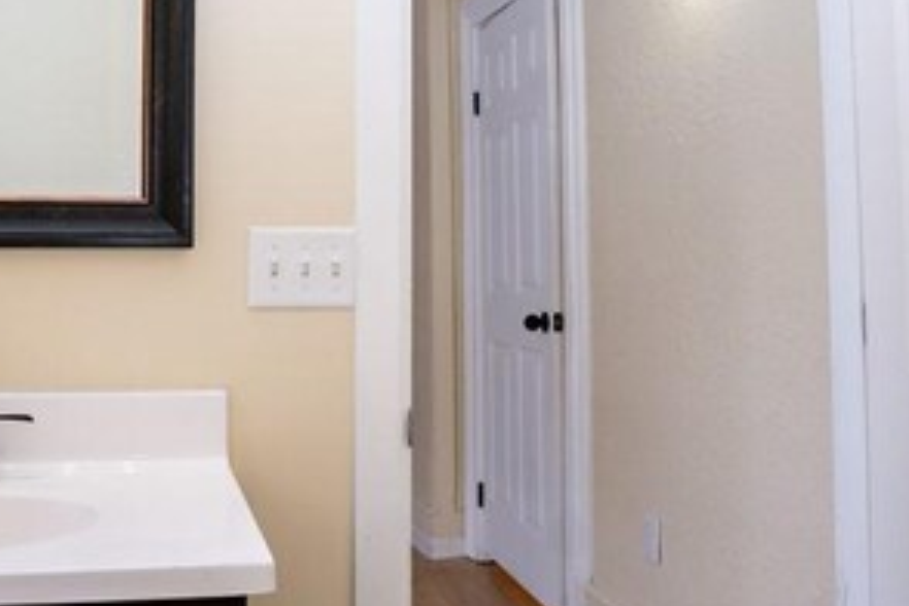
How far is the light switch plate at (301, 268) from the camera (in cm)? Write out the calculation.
Edges: (247, 268), (355, 268)
True span ≈ 15.8 cm
Apparent span = 355 − 247 = 108 px
Focal length ≈ 990 px
Depth = focal length × true span / apparent span = 990 × 15.8 / 108 = 144.8 cm
